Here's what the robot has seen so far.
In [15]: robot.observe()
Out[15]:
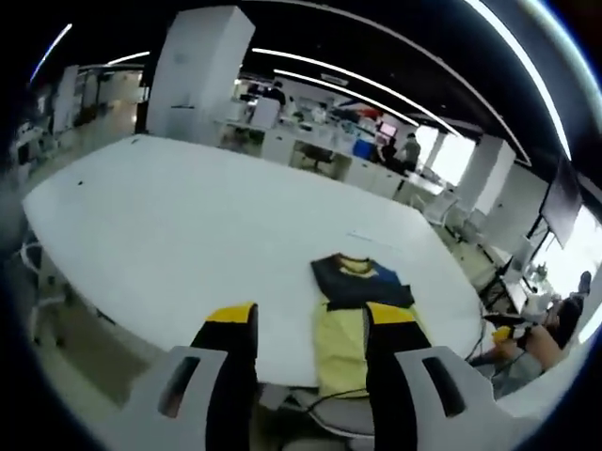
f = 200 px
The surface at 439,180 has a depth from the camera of 4.50 m.
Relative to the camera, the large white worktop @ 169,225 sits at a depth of 0.49 m.
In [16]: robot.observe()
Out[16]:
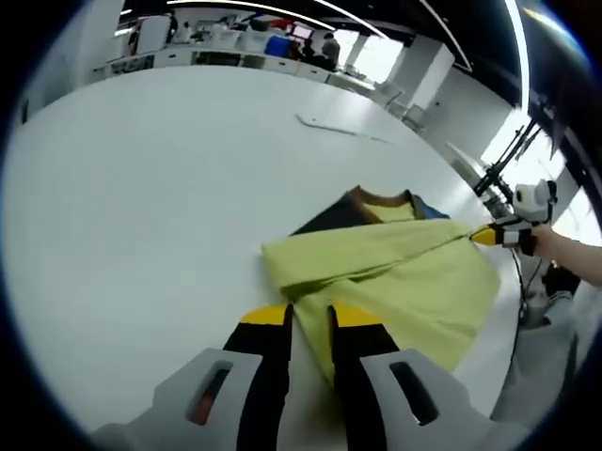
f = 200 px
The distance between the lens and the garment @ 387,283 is 0.15 m.
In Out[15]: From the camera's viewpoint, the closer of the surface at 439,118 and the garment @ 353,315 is the garment @ 353,315.
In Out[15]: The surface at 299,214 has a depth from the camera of 0.79 m.
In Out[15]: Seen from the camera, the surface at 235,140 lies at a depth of 4.11 m.
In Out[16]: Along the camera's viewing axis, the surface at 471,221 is 0.38 m out.
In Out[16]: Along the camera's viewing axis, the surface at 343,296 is 0.13 m out.
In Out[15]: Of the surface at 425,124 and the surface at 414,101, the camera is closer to the surface at 414,101.
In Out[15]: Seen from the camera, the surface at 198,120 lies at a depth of 2.13 m.
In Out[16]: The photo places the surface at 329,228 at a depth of 0.17 m.
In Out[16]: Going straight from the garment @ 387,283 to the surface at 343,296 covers 0.05 m.
